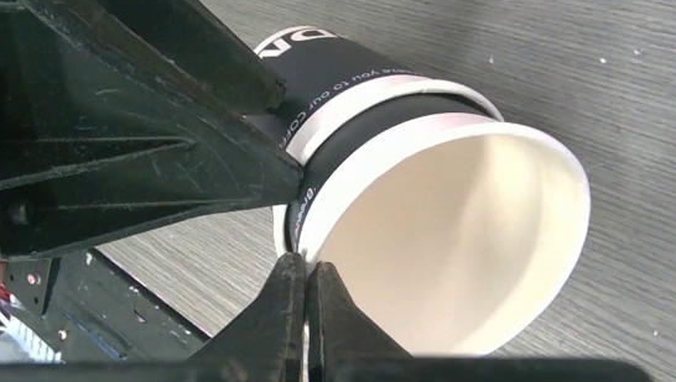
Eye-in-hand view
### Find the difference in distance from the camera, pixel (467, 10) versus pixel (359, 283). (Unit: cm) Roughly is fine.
Roughly 8 cm.

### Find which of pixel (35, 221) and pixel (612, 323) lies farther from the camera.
Pixel (612, 323).

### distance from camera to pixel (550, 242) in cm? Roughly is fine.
Roughly 16 cm.

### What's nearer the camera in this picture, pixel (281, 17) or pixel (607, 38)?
Pixel (607, 38).

